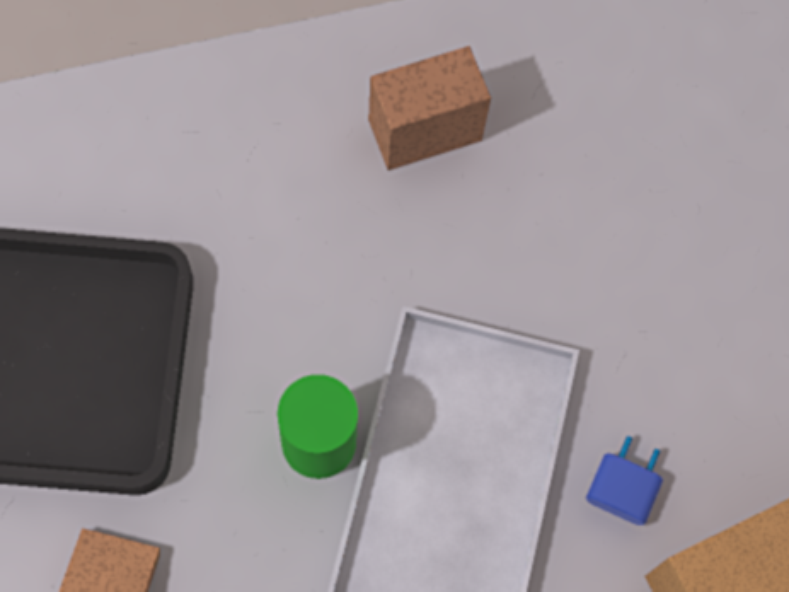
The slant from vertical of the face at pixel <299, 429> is 90 degrees.
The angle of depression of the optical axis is 71 degrees.
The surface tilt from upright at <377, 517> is 90 degrees.
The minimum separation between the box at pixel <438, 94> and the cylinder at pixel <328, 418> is 0.167 m.
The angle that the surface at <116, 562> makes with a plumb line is 77 degrees.
